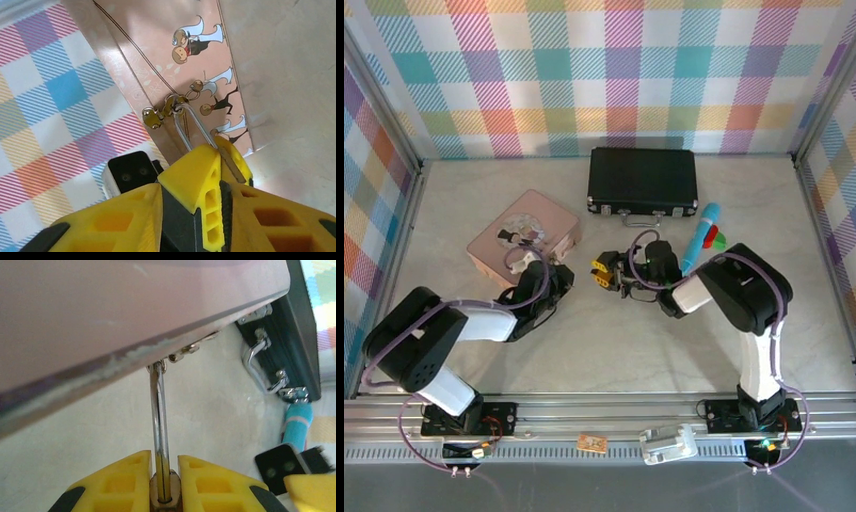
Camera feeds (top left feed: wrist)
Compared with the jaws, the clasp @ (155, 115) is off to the left.
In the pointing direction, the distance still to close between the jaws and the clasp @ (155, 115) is 96 mm.
